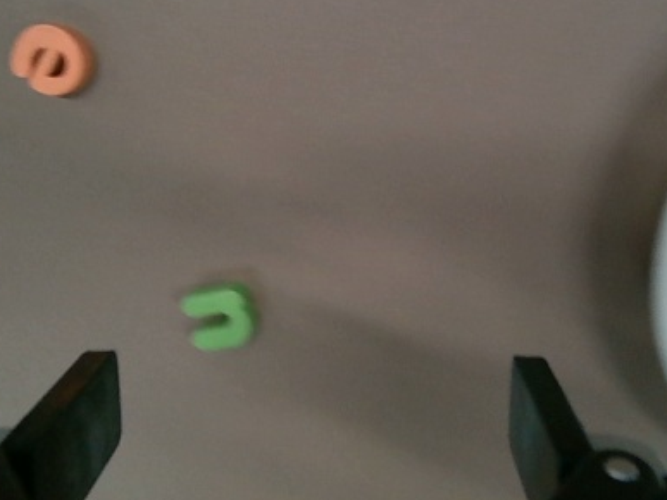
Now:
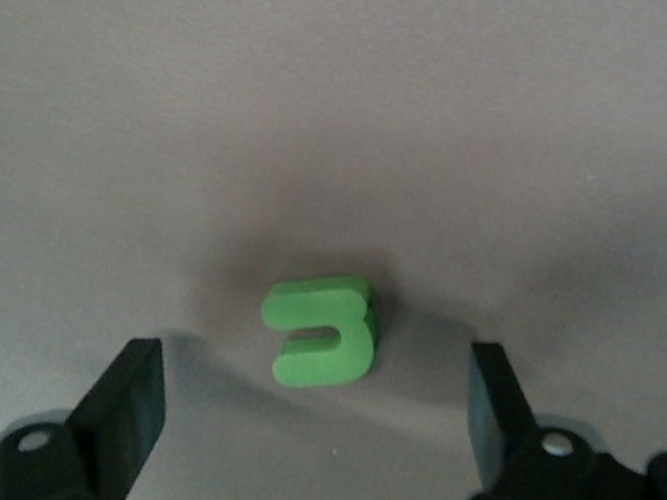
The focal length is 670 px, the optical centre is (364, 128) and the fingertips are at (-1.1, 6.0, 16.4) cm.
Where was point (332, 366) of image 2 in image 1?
[229, 336]
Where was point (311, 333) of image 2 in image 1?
[213, 318]
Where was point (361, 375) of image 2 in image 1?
[247, 340]
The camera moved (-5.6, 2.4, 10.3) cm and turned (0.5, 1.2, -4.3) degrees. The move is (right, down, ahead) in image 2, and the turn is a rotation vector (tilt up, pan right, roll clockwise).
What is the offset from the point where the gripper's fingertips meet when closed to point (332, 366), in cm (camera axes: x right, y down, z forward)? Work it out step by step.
In image 1: (229, 336)
Lens distortion: small
With the camera's turn undone = (229, 336) rotated by (-0.5, -1.2, 4.3) degrees = (198, 332)
Parallax in x = 198 − 332 = -134 px
Pixels from centre = 198 − 364 = -166 px
Depth = (focal length × move right − pixels from centre × move ahead) / parallax = (670 × (-5.6) − (-166) × 10.3) / (-134) = (-3752 − (-1709.8)) / (-134) = -2042.2 / (-134) = 15.2 cm
Right of the camera = (x − centre x) × depth / focal length = (332 − 364) × 15.2 / 670 = -0.7 cm
Down from the camera = (y − centre y) × depth / focal length = (366 − 128) × 15.2 / 670 = 5.4 cm
From the fingertips = (right, down, depth) − fingertips = (-0.7, 5.4, 15.2) − (-1.1, 6.0, 16.4) = (0.4, -0.6, -1.2) cm
Between the fingers? yes
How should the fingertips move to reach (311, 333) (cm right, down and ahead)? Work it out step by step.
In image 1: (213, 318)
Lens distortion: small
With the camera's turn undone = (213, 318) rotated by (-0.5, -1.2, 4.3) degrees = (184, 313)
Parallax in x = 184 − 311 = -127 px
Pixels from centre = 184 − 364 = -180 px
Depth = (focal length × move right − pixels from centre × move ahead) / parallax = (670 × (-5.6) − (-180) × 10.3) / (-127) = (-3752 − (-1854)) / (-127) = -1898 / (-127) = 14.9 cm
Right of the camera = (x − centre x) × depth / focal length = (311 − 364) × 14.9 / 670 = -1.2 cm
Down from the camera = (y − centre y) × depth / focal length = (333 − 128) × 14.9 / 670 = 4.6 cm
From the fingertips = (right, down, depth) − fingertips = (-1.2, 4.6, 14.9) − (-1.1, 6.0, 16.4) = (-0.1, -1.4, -1.5) cm
Between the fingers? maybe
